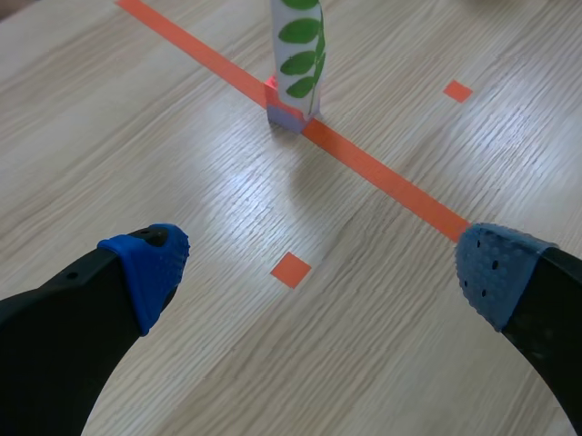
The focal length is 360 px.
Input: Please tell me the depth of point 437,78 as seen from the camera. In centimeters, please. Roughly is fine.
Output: ~31 cm
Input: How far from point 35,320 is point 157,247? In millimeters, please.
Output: ~36 mm
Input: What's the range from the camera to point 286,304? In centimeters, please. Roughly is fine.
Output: ~23 cm
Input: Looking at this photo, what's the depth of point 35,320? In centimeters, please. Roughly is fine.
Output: ~6 cm
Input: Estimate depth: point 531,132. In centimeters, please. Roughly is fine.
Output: ~28 cm
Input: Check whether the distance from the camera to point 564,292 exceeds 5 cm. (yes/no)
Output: yes
